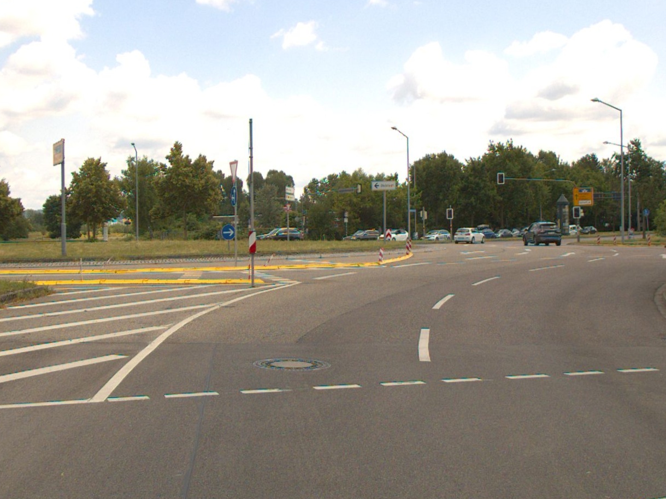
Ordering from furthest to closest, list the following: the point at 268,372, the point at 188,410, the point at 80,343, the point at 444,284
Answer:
1. the point at 444,284
2. the point at 80,343
3. the point at 268,372
4. the point at 188,410

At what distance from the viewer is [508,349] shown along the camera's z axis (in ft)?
35.8

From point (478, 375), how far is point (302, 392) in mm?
2153

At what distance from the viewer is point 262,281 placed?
2156cm

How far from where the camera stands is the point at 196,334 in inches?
470

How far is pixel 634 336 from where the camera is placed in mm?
12500

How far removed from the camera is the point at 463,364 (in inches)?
385

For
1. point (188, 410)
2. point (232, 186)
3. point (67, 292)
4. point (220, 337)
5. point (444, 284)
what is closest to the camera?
point (188, 410)

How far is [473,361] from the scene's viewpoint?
10.1 meters

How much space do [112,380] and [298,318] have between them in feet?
19.7

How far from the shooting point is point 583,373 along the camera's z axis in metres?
9.38

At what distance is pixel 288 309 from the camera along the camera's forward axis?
15.4m

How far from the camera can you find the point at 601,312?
15.5 metres

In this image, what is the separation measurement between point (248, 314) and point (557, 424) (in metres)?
8.18

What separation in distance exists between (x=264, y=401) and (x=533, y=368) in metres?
3.46

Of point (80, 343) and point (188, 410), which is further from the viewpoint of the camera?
point (80, 343)

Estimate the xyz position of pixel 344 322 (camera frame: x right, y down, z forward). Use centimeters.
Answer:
(18, 106, 1357)

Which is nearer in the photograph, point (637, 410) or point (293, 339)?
point (637, 410)

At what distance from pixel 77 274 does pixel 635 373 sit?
60.3 ft

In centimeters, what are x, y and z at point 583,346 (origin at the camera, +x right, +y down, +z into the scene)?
(317, 118, 1132)

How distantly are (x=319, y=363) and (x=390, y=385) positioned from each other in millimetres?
1338

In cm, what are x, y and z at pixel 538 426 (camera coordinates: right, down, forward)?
(155, 128, 678)

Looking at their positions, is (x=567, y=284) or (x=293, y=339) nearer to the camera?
(x=293, y=339)
